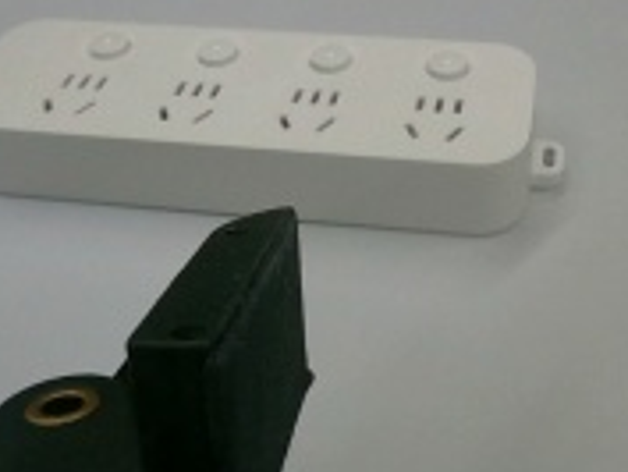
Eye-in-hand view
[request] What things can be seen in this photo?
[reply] A white power strip on a pale surface and part of a dark gripper are in view.
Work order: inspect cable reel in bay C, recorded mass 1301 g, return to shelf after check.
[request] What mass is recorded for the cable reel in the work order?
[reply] 1301 g
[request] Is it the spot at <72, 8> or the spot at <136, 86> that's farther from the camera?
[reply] The spot at <72, 8>.
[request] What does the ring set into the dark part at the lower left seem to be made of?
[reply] It seems to be made of a brass-coloured metal.
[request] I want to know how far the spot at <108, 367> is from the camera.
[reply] ~24 centimetres.
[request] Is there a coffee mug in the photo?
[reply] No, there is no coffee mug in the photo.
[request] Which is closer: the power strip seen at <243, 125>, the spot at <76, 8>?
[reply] The power strip seen at <243, 125>.
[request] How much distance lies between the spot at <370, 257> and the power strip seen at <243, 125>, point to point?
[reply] ~6 centimetres.
